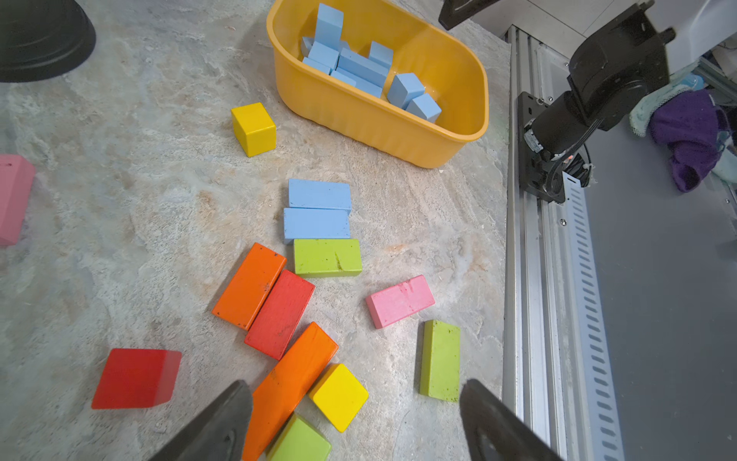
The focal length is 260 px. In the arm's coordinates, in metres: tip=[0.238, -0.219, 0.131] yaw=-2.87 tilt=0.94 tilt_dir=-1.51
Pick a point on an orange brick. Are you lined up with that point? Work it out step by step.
Orange brick: pixel (291, 379)
Spot straight below the gripper: (321, 378)
Offset right in the picture ≈ -0.020 m
Offset up in the picture ≈ -0.001 m
Picture right, in the arm's axes = (cos(yaw), sin(yaw)) = (cos(-2.87), sin(-2.87)) = (-0.963, -0.268)
Picture up, in the arm's axes = (-sin(yaw), cos(yaw)) = (0.268, -0.963)
Move = offset right × picture right + offset up × picture up = -0.020 × (-0.963, -0.268) + (-0.001) × (0.268, -0.963) = (0.019, 0.006) m
New position = tip + move = (0.238, -0.219) + (0.019, 0.006) = (0.257, -0.213) m
Length of the move = √(0.019² + 0.006²) = 0.01992 m
Lined up (within 0.02 m)? 0.01992 < 0.02, so yes
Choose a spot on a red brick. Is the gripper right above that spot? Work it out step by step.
Red brick: pixel (281, 315)
Spot straight below the gripper: (321, 378)
Offset right in the picture ≈ -0.031 m
Offset up in the picture ≈ 0.039 m
Picture right, in the arm's axes = (cos(yaw), sin(yaw)) = (cos(-2.87), sin(-2.87)) = (-0.963, -0.268)
Picture up, in the arm's axes = (-sin(yaw), cos(yaw)) = (0.268, -0.963)
Move = offset right × picture right + offset up × picture up = -0.031 × (-0.963, -0.268) + 0.039 × (0.268, -0.963) = (0.040, -0.029) m
New position = tip + move = (0.238, -0.219) + (0.040, -0.029) = (0.278, -0.248) m
Length of the move = √(0.040² + (-0.029)²) = 0.049 m
Lined up (within 0.02 m)? 0.049 ≥ 0.02, so no
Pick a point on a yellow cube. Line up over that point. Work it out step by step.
Yellow cube: pixel (339, 397)
Spot straight below the gripper: (321, 378)
Offset right in the picture ≈ 0.012 m
Offset up in the picture ≈ -0.012 m
Picture right, in the arm's axes = (cos(yaw), sin(yaw)) = (cos(-2.87), sin(-2.87)) = (-0.963, -0.268)
Picture up, in the arm's axes = (-sin(yaw), cos(yaw)) = (0.268, -0.963)
Move = offset right × picture right + offset up × picture up = 0.012 × (-0.963, -0.268) + (-0.012) × (0.268, -0.963) = (-0.015, 0.008) m
New position = tip + move = (0.238, -0.219) + (-0.015, 0.008) = (0.223, -0.211) m
Length of the move = √((-0.015)² + 0.008²) = 0.017 m
Lined up to begin with (within 0.02 m)? 0.017 < 0.02, so yes
